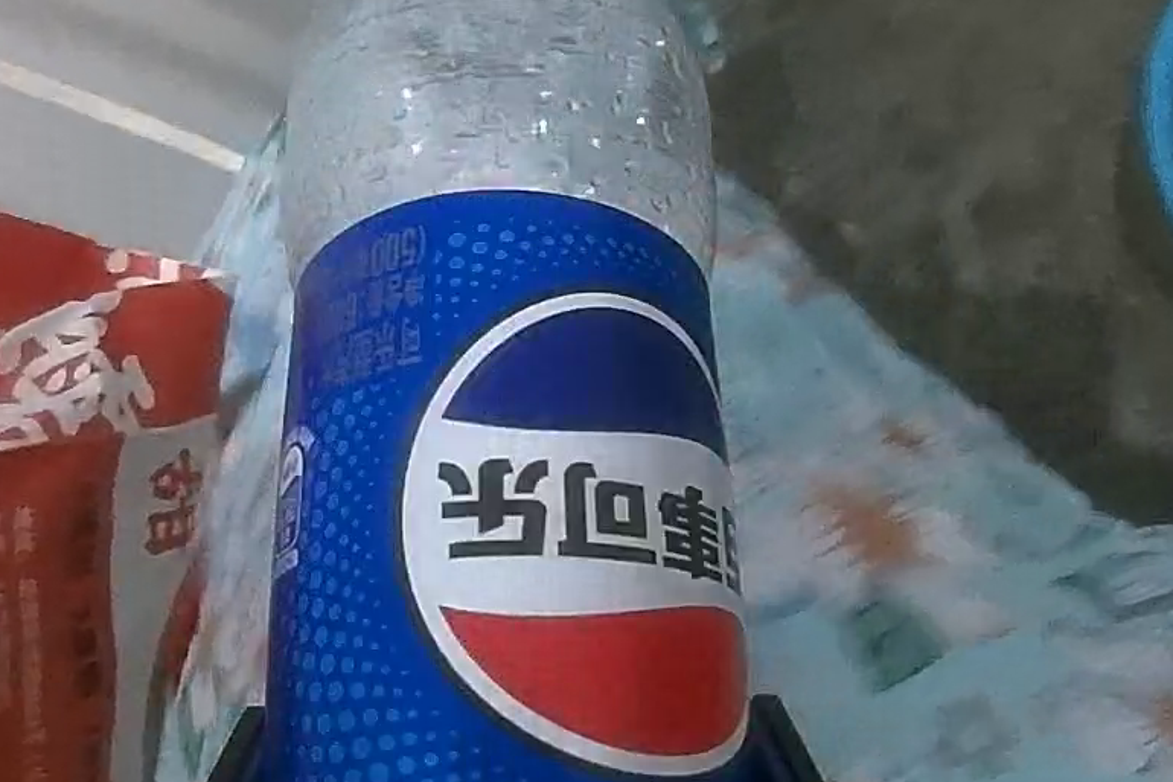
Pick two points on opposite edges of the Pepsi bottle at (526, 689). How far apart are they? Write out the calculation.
Real span: about 6.0 cm
Edges: (270, 689), (745, 689)
Apparent span = 745 - 270 = 475 px
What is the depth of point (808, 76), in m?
0.88
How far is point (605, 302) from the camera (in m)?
0.12
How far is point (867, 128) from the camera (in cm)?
79.8
